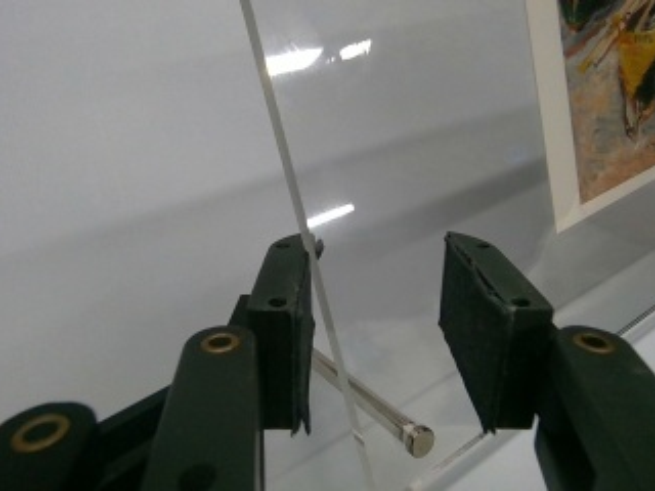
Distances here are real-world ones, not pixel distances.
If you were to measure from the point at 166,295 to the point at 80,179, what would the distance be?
0.241ft

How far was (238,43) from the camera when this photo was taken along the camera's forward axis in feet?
0.920

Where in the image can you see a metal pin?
(379, 404)

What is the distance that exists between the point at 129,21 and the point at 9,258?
0.180 metres

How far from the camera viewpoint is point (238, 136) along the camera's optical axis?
0.756 feet

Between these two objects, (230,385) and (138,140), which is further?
(138,140)

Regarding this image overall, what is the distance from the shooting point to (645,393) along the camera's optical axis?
0.060 meters

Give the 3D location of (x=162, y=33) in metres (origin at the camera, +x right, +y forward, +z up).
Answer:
(-0.102, 0.274, 0.131)

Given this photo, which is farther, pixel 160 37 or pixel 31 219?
pixel 160 37

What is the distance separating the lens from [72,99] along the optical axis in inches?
8.95

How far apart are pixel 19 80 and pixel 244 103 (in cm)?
11.5

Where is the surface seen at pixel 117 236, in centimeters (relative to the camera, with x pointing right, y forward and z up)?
(-8.6, 18.3, 0.4)

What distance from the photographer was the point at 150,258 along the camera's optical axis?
17.9 cm

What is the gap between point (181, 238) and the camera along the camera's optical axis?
7.37 inches

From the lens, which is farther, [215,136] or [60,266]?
[215,136]

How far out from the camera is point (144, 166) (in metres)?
0.208

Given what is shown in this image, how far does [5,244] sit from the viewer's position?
173 millimetres

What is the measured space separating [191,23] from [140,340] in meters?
0.219
